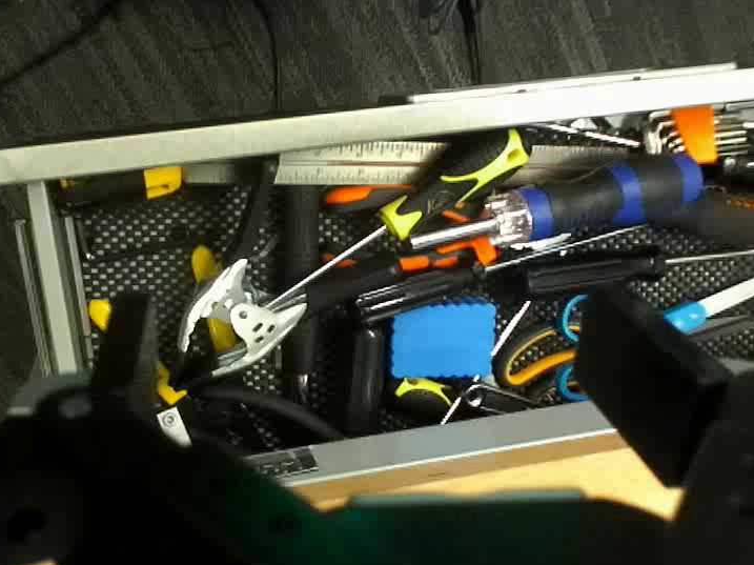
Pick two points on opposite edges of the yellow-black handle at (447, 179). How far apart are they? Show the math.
True size ≈ 9.8 cm
Edge pixels: (382, 219), (522, 135)
Apparent size = √((522 − 382)² + (219 − 135)²) = 163 px
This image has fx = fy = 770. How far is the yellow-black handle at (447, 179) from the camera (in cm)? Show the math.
Depth = focal length × true size ÷ apparent size = 770 × 9.8 ÷ 163 = 46.3 cm
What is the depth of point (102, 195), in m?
0.45
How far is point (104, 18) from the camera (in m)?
1.23
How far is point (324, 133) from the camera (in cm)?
43.7
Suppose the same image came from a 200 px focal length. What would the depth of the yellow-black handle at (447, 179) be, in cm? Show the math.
Depth = focal length × true size ÷ apparent size = 200 × 9.8 ÷ 163 = 12.0 cm
